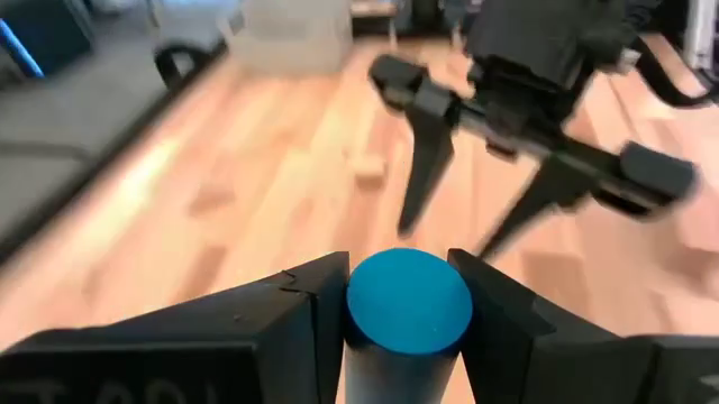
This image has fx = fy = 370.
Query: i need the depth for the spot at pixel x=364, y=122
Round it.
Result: It's roughly 47 cm from the lens.
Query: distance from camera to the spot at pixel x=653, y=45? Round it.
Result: 53 cm, roughly.
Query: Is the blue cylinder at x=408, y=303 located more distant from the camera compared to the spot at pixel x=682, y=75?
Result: No
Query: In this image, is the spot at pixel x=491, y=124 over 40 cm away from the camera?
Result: No
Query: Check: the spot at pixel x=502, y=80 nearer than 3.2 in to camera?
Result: No
